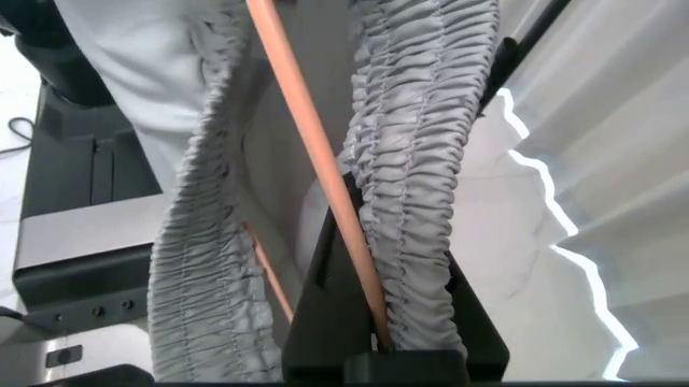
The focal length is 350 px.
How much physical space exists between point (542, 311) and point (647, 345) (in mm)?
299

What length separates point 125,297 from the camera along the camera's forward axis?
322 mm

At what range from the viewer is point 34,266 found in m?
0.302

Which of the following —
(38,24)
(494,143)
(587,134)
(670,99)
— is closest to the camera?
(38,24)

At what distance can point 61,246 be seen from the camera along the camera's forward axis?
310 mm

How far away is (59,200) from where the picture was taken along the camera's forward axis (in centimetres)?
33.2

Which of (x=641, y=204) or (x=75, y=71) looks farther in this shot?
(x=641, y=204)

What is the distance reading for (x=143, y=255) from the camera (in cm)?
31.8

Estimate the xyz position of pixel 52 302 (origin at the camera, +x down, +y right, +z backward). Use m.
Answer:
(0.102, -0.264, -0.312)

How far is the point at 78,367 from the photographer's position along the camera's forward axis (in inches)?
11.13

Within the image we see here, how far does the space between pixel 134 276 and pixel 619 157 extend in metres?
1.299

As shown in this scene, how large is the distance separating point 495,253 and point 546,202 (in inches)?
12.79

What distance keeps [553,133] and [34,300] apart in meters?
1.435

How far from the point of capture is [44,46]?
0.314 metres

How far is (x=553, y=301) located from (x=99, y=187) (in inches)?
50.45

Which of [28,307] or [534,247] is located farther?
[534,247]

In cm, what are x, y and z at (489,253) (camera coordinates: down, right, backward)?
(21.1, 50.0, -118.5)

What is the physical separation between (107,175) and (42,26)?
139mm

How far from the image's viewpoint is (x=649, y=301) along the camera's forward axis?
1013mm

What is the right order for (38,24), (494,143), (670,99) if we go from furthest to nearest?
(494,143)
(670,99)
(38,24)

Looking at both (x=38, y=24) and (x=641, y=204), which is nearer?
(x=38, y=24)

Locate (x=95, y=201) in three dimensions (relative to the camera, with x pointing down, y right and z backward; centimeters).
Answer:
(1.0, -24.0, -33.4)

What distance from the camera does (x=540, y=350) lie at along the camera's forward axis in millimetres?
1059
